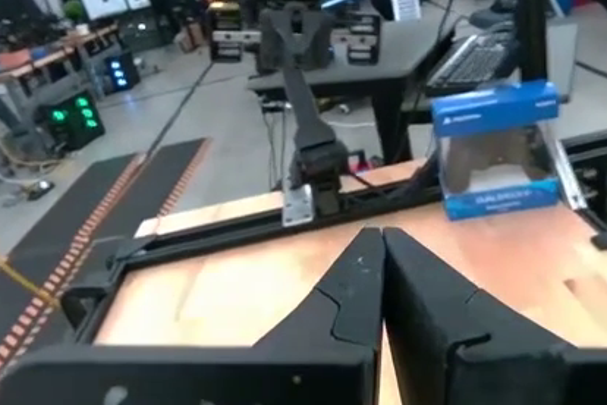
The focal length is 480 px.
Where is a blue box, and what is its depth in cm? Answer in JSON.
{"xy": [490, 128], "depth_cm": 67.8}
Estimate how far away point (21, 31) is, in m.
4.762
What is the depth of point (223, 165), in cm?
336.4
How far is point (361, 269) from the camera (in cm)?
8.3
